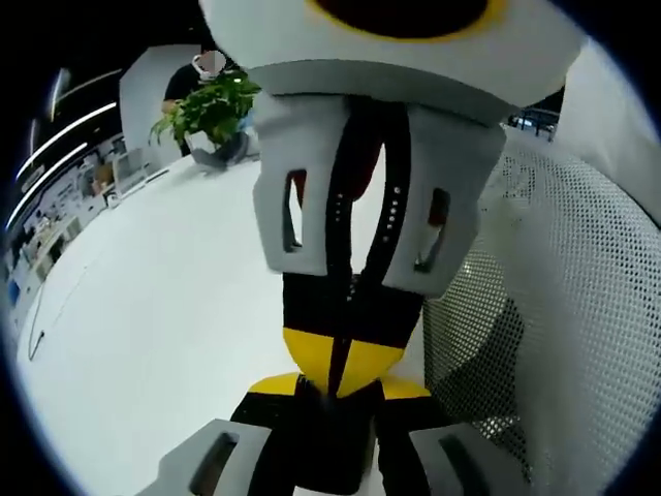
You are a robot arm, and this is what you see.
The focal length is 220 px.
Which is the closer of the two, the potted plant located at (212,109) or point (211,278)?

point (211,278)

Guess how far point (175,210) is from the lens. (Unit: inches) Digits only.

12.4

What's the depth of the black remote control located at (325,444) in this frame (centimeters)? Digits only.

7.5

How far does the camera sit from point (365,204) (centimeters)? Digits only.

29.2

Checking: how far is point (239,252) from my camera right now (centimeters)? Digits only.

21.5

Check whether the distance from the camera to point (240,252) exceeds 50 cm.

nope

